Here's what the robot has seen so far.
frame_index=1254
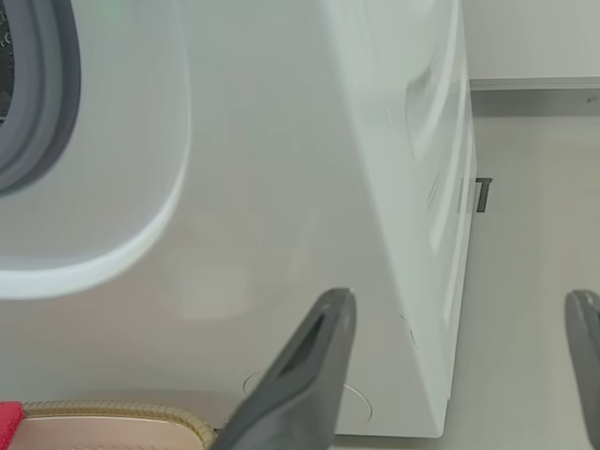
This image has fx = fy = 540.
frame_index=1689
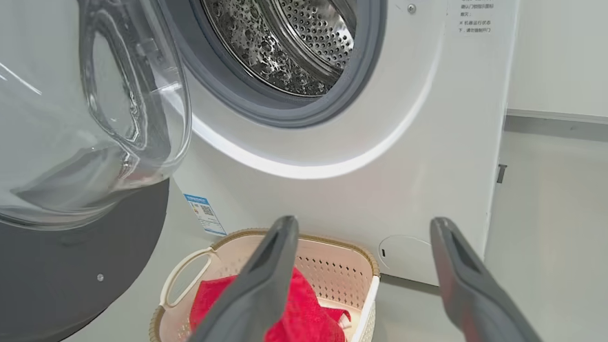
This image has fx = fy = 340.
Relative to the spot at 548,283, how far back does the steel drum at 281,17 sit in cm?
24.8 cm
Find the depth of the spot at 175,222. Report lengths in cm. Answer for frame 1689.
86.3 cm
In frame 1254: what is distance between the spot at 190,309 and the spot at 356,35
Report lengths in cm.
22.5 cm
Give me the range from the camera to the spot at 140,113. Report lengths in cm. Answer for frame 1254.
31.1 cm
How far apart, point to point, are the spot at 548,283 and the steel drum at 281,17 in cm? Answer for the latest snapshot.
72.7 cm
